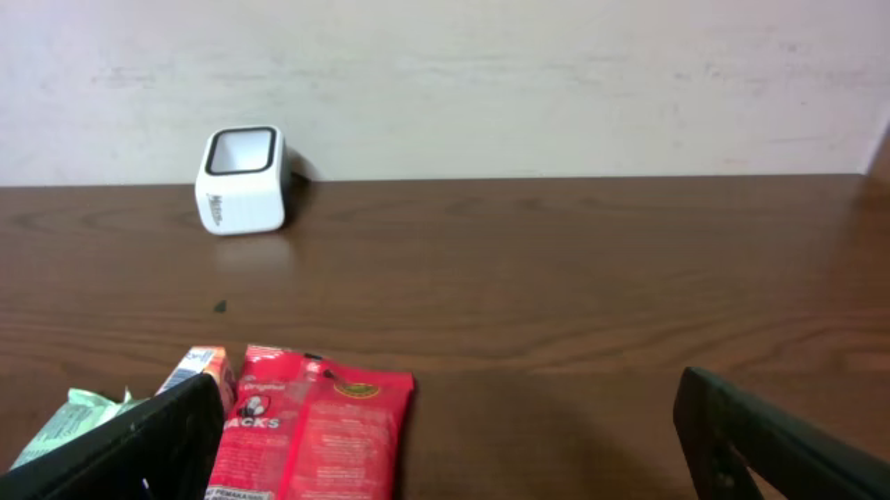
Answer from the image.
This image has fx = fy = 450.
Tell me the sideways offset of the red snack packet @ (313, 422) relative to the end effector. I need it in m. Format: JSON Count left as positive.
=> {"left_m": 0.069}
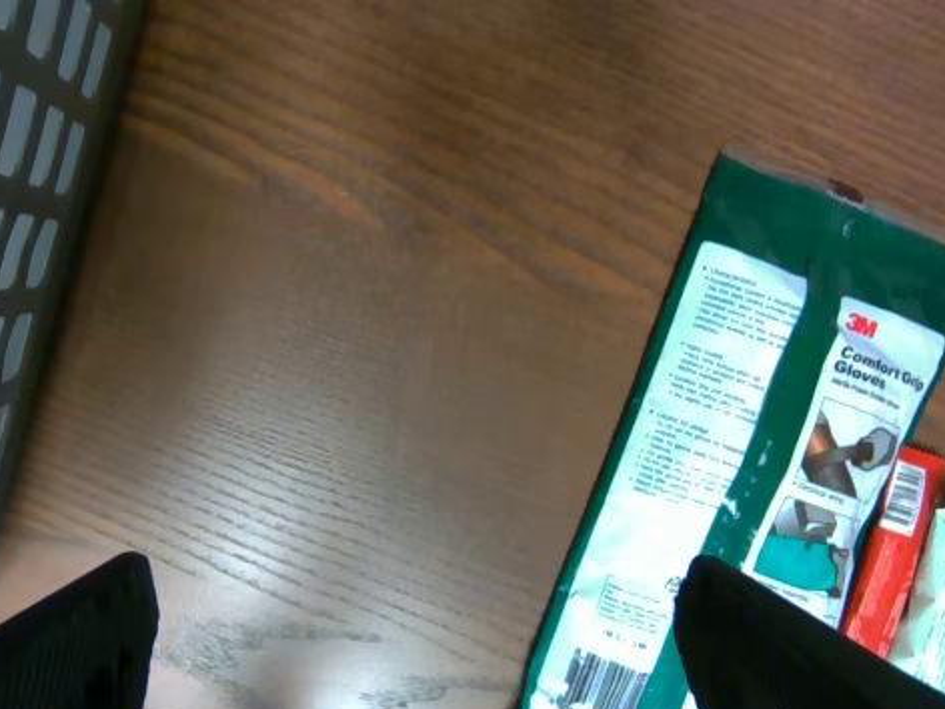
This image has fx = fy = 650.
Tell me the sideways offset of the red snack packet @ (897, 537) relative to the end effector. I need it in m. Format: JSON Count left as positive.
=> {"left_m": -0.229}
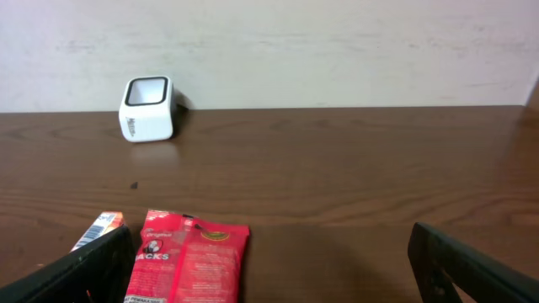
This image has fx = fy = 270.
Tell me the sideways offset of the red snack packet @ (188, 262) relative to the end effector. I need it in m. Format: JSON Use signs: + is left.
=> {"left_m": 0.069}
